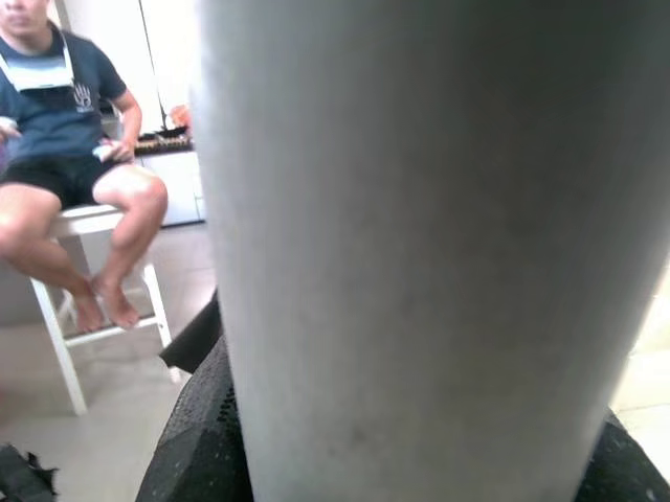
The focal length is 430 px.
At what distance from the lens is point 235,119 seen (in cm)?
4.6

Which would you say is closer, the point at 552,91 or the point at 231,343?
the point at 552,91

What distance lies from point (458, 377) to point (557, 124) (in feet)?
0.098

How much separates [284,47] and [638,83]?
0.034 meters

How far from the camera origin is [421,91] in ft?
0.129

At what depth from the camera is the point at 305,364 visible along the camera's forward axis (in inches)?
2.10

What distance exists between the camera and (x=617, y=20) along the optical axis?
3.7cm

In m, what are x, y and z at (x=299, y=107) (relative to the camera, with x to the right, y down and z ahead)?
(-0.003, -0.014, 0.042)

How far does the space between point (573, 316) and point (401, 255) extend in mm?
22

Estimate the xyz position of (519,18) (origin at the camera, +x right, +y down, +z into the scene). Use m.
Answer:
(0.016, -0.020, 0.037)

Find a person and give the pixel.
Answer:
[67,156]

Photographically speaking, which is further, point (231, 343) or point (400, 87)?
point (231, 343)

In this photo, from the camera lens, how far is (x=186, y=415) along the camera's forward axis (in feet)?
0.208

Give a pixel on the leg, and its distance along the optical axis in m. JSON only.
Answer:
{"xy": [419, 241], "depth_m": 0.045}

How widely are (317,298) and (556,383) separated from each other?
0.104 feet

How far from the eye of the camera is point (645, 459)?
0.208ft

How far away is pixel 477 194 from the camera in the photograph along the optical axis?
0.043m

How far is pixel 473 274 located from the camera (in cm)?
4.6
